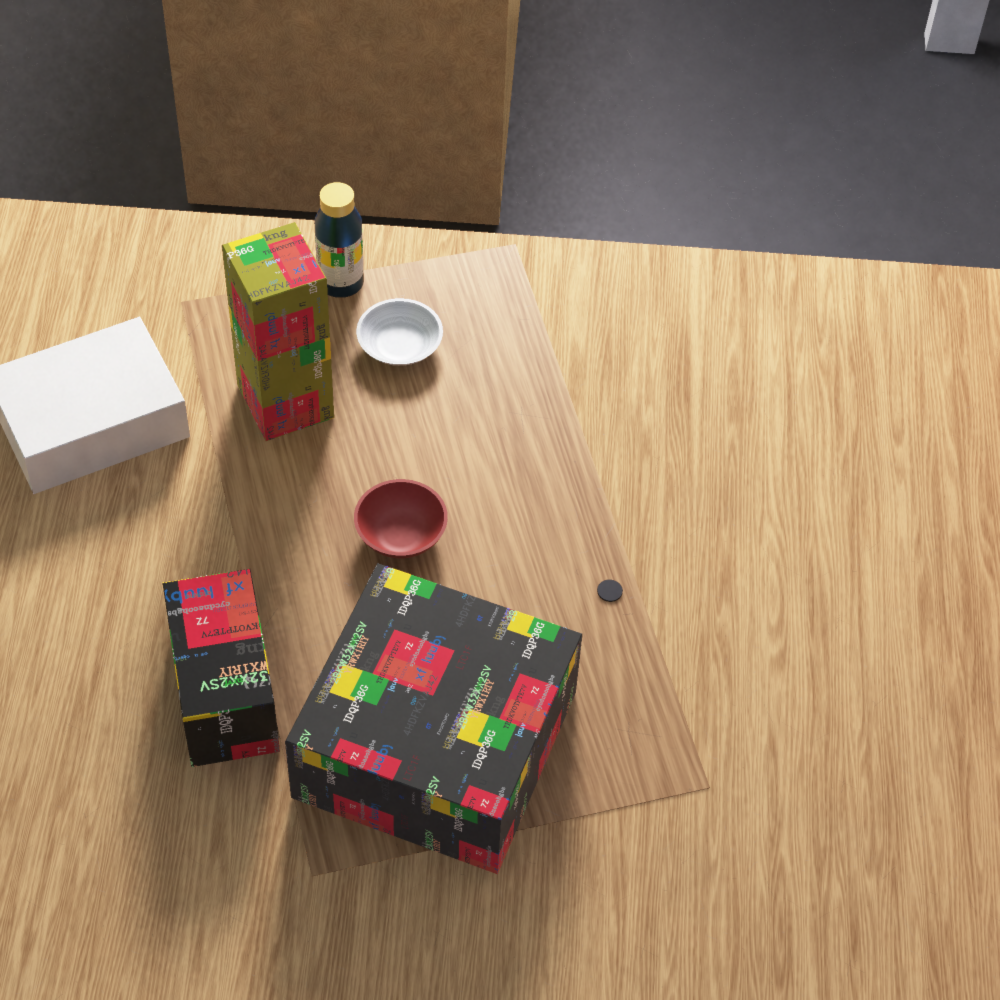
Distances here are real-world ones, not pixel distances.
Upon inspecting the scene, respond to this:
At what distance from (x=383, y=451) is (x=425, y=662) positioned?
286 mm

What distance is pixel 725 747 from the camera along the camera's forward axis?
5.442 feet

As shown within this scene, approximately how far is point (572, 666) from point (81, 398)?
1.612ft

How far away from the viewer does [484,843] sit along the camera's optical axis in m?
1.555

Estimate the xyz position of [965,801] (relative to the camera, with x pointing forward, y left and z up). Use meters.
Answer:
(1.637, -0.363, -0.235)

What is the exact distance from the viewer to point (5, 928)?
1551mm

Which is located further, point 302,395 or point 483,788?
point 302,395

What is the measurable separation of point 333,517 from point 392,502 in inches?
2.03

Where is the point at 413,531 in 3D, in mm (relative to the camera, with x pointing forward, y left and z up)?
(1766, 73, -26)

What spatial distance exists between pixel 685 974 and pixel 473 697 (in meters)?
0.256

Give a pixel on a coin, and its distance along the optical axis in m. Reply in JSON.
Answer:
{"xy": [609, 590], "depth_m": 1.740}

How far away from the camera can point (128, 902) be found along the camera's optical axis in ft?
5.138

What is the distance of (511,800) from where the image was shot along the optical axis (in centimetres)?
153.4

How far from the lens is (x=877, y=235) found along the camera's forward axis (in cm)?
308.8

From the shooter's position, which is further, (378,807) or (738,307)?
(738,307)

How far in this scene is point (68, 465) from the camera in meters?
1.775

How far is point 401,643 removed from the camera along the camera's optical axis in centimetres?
160.1
